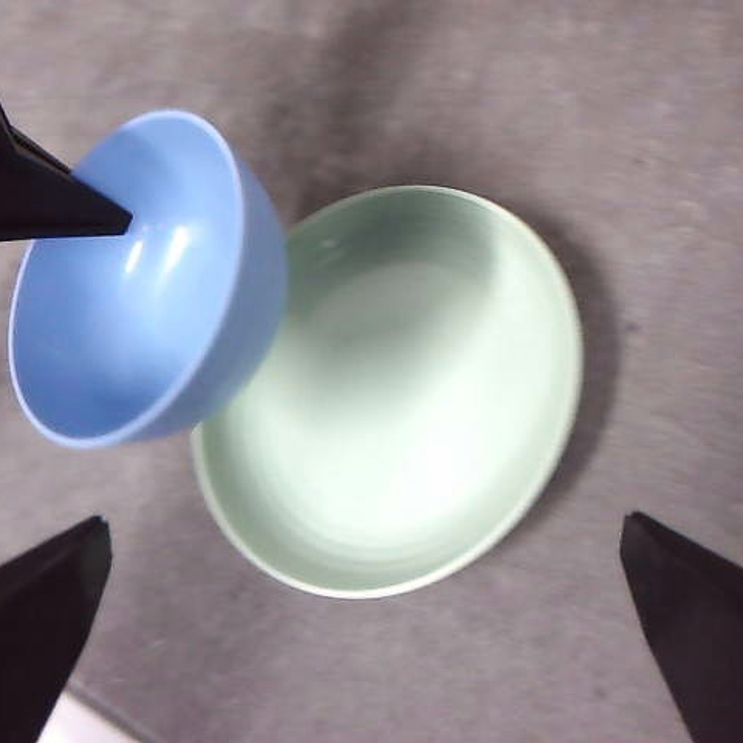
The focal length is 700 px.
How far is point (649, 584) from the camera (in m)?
0.110
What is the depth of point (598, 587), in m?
0.280
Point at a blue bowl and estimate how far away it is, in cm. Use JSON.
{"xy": [141, 325], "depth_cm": 34.2}
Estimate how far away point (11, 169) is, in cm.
28.7
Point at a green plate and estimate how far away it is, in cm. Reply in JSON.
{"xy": [395, 434], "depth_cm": 33.6}
